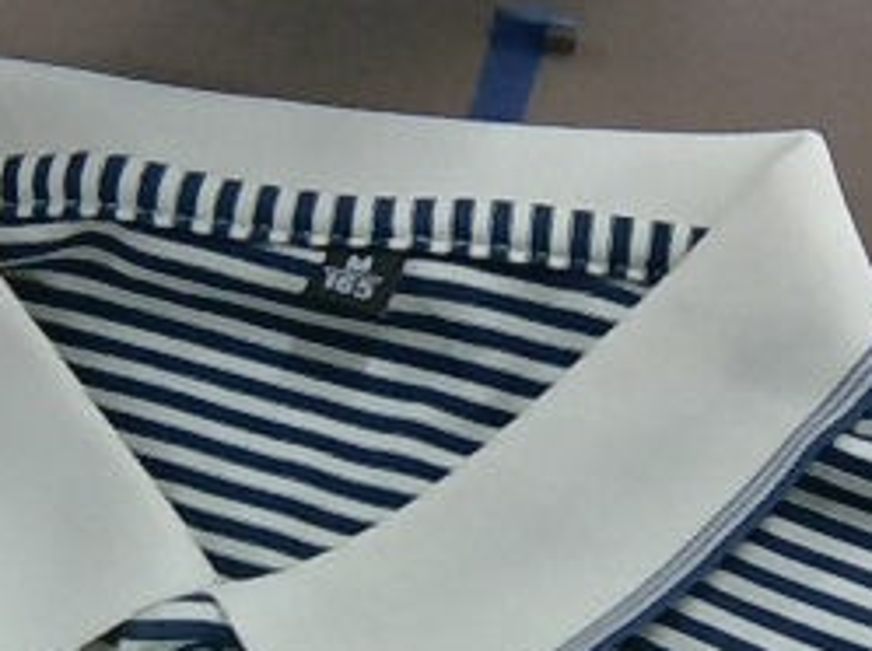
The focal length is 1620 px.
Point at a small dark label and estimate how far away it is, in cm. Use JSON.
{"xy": [355, 281], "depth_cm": 27.1}
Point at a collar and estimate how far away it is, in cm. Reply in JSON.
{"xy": [19, 526], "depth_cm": 26.2}
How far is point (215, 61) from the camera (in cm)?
29.6
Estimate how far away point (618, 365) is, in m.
0.266
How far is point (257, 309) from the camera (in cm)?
27.7
